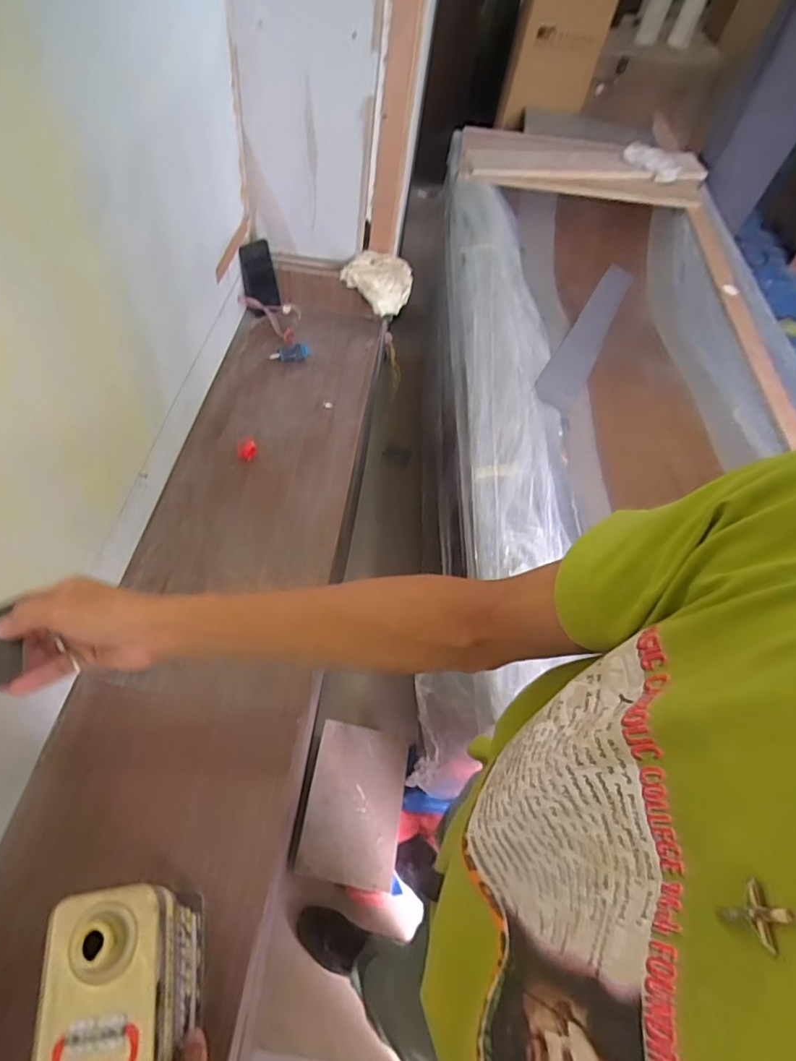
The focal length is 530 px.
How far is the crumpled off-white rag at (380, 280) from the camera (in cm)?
123.6
